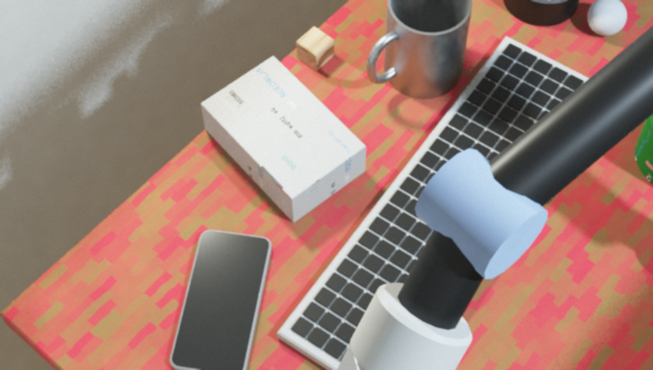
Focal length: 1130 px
A string stretched from the ball at column 607, row 17 to the point at column 590, row 159 would measure 620 mm.
Relative to the camera, the box at column 284, row 138 sits at a depth of 1146 mm.
As the crow flies, the phone at column 221, row 302 to the box at column 284, row 138 is 179 mm.
The mug at column 421, row 52 lies at roughly 1160 mm from the camera.
